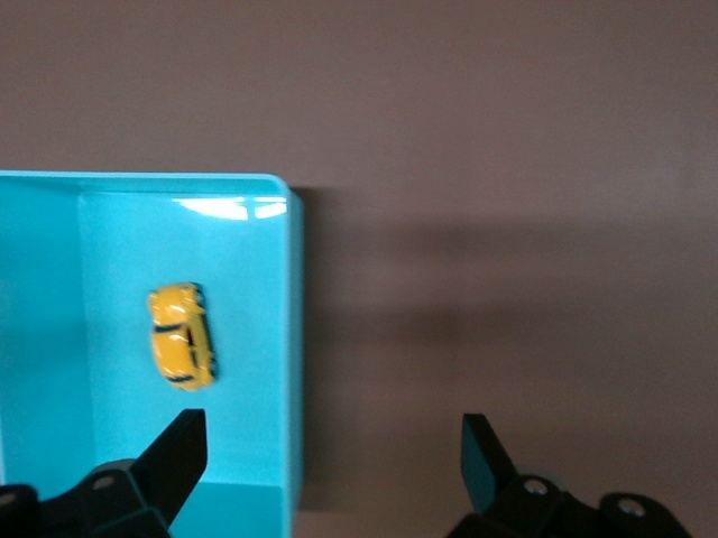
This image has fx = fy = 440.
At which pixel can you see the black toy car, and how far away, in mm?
I can't answer that: there isn't a black toy car in the photo.

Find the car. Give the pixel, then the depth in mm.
(x=182, y=337), 398 millimetres

